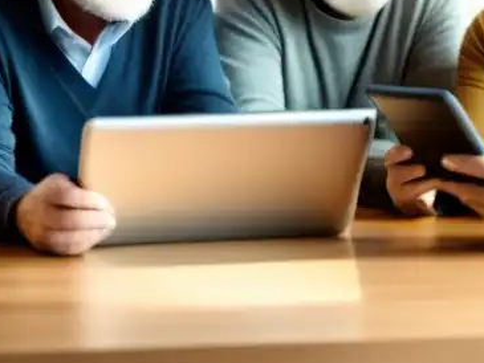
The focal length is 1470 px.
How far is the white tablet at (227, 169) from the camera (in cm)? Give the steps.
Endpoints: (79, 182), (363, 173)
Physical size ≈ 34.6 cm
Size in the image = √((363 − 79)² + (182 − 173)²) = 284 px
Depth = focal length × physical size ÷ size in the image = 1470 × 34.6 ÷ 284 = 179.1 cm
